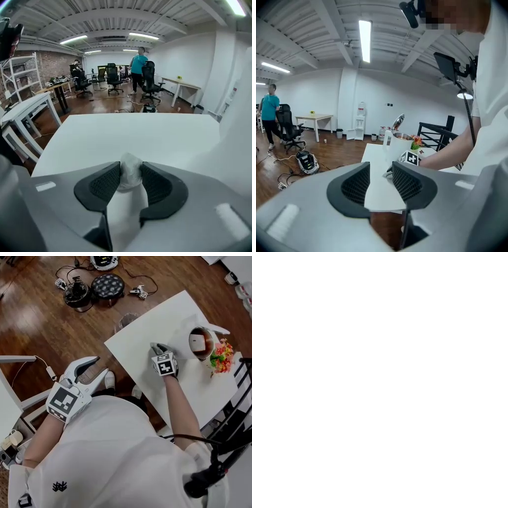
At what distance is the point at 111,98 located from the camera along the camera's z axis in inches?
99.73

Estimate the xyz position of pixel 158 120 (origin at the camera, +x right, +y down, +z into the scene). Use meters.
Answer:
(0.095, -0.015, 0.213)

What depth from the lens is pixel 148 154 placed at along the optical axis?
0.134 m

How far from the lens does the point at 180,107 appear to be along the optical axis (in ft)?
7.031

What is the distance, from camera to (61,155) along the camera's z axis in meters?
0.129

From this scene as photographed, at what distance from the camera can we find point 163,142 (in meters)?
0.153

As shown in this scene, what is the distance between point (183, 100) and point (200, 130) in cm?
337.2

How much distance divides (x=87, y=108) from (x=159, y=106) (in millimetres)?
2075

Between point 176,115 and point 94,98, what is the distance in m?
2.890

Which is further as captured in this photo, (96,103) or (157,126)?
(96,103)

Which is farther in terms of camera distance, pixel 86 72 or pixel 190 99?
pixel 86 72

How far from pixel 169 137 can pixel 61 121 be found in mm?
2123

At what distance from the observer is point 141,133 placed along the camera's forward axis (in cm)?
17.4

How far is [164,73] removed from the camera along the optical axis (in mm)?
3444

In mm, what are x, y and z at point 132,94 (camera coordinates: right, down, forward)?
(250, -1207, 2846)

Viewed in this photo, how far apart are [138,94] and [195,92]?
2.094 meters

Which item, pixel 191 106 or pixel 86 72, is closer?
pixel 191 106

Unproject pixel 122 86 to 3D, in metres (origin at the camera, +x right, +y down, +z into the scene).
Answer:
(-0.190, -2.272, 4.105)

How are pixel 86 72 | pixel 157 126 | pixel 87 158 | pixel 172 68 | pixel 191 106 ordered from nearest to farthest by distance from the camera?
1. pixel 87 158
2. pixel 157 126
3. pixel 191 106
4. pixel 172 68
5. pixel 86 72

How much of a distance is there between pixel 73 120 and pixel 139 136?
0.202m

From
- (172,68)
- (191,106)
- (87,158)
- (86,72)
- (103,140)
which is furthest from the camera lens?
(86,72)

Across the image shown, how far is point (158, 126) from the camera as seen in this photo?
0.194 meters

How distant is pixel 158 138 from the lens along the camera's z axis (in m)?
0.163
